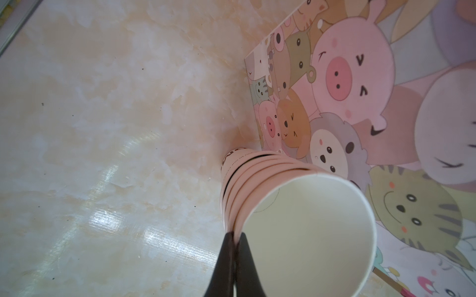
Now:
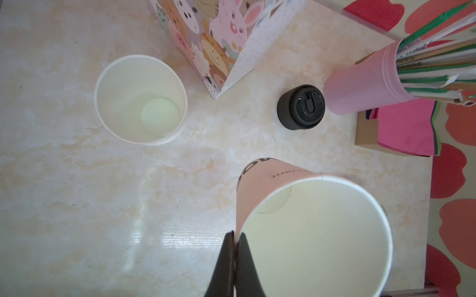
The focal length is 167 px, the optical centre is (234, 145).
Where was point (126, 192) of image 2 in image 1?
[128, 275]
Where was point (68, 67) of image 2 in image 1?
[118, 98]
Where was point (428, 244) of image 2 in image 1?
out of view
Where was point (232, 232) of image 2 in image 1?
on the gripper
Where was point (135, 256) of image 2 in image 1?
out of view
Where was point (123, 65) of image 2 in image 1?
hidden
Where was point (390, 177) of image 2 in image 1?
out of view
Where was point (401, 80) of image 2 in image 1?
out of view
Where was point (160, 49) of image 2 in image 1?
[237, 113]
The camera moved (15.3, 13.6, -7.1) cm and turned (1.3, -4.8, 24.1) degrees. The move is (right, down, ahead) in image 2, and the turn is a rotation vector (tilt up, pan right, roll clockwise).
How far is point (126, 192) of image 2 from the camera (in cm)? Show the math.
Same point in image 1: (128, 275)
Lens distortion: small, but non-square pixels can throw off triangulation
Estimated depth: about 30.6 cm
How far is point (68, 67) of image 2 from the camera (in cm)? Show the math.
Same point in image 1: (118, 98)
Lens distortion: small, but non-square pixels can throw off triangulation
Estimated depth: about 28.6 cm
